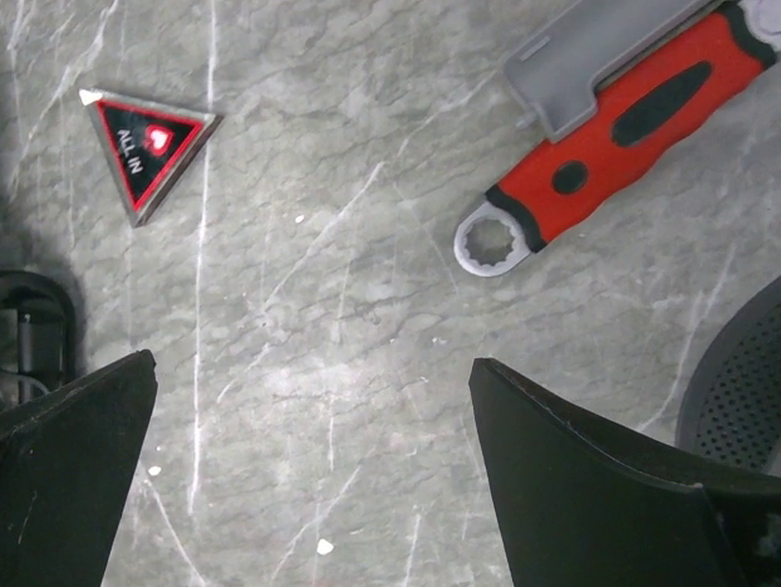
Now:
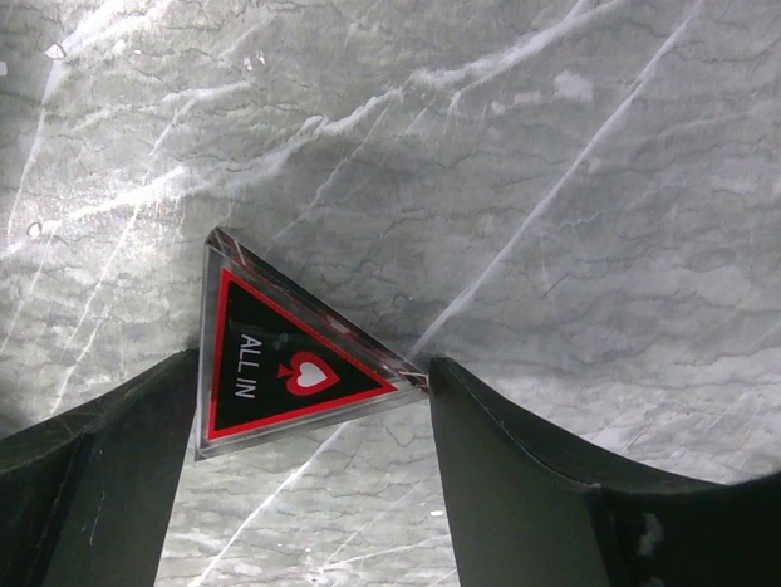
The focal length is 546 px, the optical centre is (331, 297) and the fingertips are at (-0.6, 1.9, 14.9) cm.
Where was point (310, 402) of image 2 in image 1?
[168, 156]
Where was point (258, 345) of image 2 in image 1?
[128, 133]
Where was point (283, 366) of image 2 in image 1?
[144, 140]
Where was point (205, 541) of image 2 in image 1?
[184, 315]
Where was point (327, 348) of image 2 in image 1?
[159, 118]
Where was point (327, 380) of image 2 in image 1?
[168, 136]
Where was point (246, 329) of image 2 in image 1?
[119, 128]
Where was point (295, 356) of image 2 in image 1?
[147, 130]
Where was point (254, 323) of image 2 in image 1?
[123, 125]
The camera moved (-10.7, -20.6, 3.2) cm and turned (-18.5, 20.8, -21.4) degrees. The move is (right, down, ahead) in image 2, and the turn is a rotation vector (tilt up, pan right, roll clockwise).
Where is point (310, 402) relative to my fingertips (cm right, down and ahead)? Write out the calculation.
Match in image 1: (168, 156)
Lens distortion: small
With the camera's turn undone = (168, 156) rotated by (18.5, -20.8, 21.4) degrees = (-7, -233)
Parallax in y = -233 - 402 = -635 px
Pixels from centre = -233 - 297 = -530 px
Depth = (focal length × move down - pixels from centre × move ahead) / parallax = (546 × (-20.6) - (-530) × 3.2) / (-635) = (-11247.6 - (-1696)) / (-635) = -9551.6 / (-635) = 15.0 cm
Right of the camera = (x - centre x) × depth / focal length = (310 - 331) × 15.0 / 546 = -0.6 cm
Down from the camera = (y - centre y) × depth / focal length = (402 - 297) × 15.0 / 546 = 2.9 cm
Offset = (right, down, depth) - fingertips = (-0.6, 2.9, 15.0) - (-0.6, 1.9, 14.9) = (0.0, 1.0, 0.1) cm
Would closing now pinch that exact spot? yes
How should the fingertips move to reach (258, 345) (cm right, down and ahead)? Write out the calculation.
Match in image 1: (128, 133)
Lens distortion: small
With the camera's turn undone = (128, 133) rotated by (18.5, -20.8, 21.4) degrees = (-65, -312)
Parallax in y = -312 - 345 = -657 px
Pixels from centre = -312 - 297 = -609 px
Depth = (focal length × move down - pixels from centre × move ahead) / parallax = (546 × (-20.6) - (-609) × 3.2) / (-657) = (-11247.6 - (-1948.8)) / (-657) = -9298.8 / (-657) = 14.2 cm
Right of the camera = (x - centre x) × depth / focal length = (258 - 331) × 14.2 / 546 = -1.9 cm
Down from the camera = (y - centre y) × depth / focal length = (345 - 297) × 14.2 / 546 = 1.2 cm
Offset = (right, down, depth) - fingertips = (-1.9, 1.2, 14.2) - (-0.6, 1.9, 14.9) = (-1.3, -0.7, -0.7) cm
Would closing now pinch that exact spot? maybe
